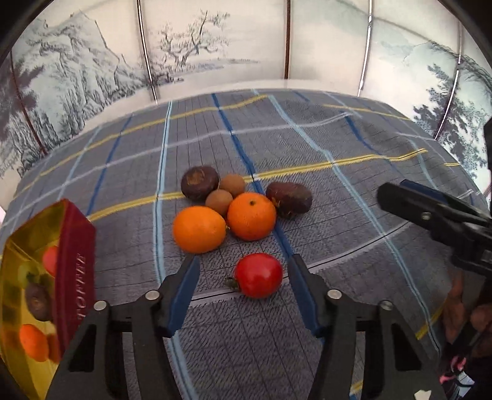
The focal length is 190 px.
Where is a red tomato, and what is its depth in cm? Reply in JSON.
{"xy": [258, 274], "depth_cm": 11.2}
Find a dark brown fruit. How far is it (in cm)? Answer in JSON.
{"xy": [291, 199], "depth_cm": 14.7}
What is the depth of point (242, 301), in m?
0.123
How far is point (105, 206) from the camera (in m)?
0.182
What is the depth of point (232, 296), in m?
0.125
